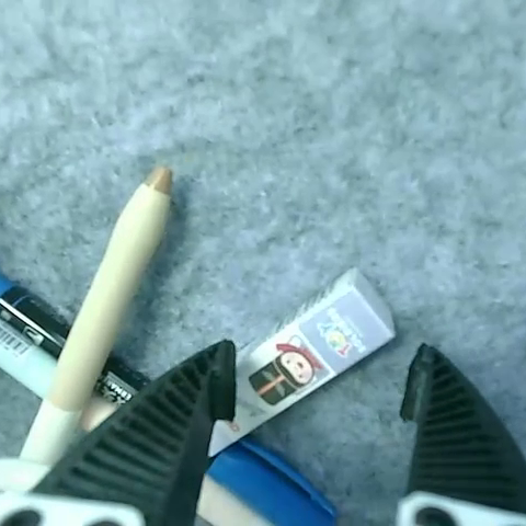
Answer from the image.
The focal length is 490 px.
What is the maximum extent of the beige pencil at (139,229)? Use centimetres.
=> 8.5 centimetres
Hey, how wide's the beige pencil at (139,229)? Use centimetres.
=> 1.0 centimetres
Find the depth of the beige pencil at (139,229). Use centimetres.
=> 11.8 centimetres
